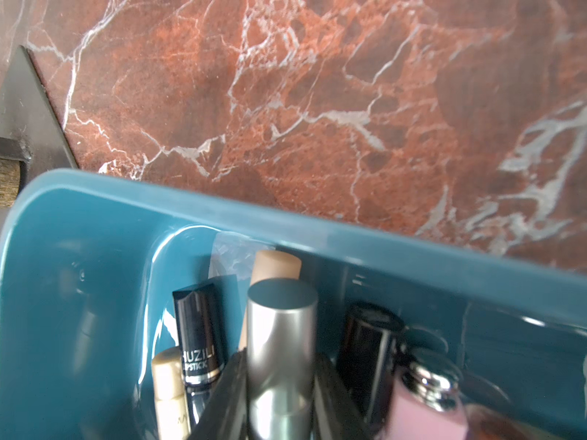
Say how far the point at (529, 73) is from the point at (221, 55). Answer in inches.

5.0

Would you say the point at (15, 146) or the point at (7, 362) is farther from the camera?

point at (15, 146)

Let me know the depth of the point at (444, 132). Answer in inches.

3.7

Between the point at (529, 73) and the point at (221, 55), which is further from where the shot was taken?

point at (221, 55)

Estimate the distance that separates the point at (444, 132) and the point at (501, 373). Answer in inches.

3.1

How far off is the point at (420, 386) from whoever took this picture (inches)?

3.2

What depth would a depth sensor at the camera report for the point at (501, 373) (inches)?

3.4

